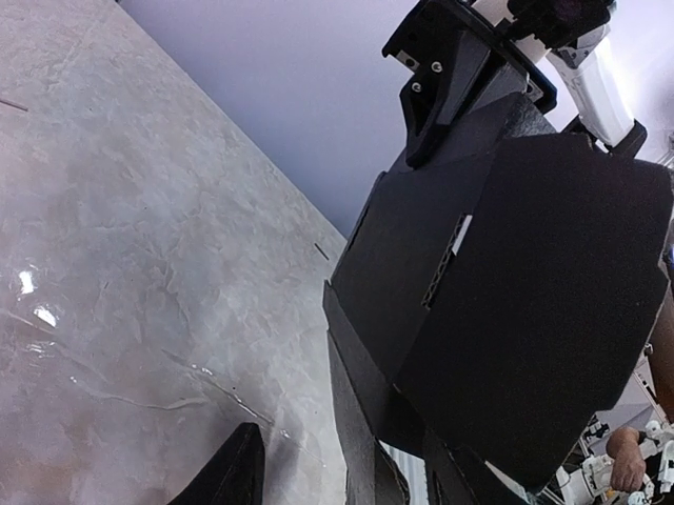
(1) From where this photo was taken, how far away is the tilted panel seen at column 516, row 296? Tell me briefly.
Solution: 8.9 centimeters.
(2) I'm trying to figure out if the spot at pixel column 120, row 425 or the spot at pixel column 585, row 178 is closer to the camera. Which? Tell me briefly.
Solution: Closer: the spot at pixel column 585, row 178
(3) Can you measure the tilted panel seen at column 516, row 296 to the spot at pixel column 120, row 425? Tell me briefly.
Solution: Around 20.2 centimeters, point to point.
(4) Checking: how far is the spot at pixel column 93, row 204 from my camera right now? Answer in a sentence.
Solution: The spot at pixel column 93, row 204 sits about 24.1 centimeters away.
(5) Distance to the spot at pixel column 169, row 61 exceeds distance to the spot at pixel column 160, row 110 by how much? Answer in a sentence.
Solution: That's about 10.8 centimeters.
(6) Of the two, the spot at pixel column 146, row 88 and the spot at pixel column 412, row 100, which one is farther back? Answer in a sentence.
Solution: I'd go with the spot at pixel column 146, row 88.
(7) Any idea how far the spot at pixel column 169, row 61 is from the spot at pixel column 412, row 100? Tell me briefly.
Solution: Straight line: 50.1 centimeters.
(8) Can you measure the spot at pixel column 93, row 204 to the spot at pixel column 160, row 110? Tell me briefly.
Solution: Somewhere around 21.5 centimeters.
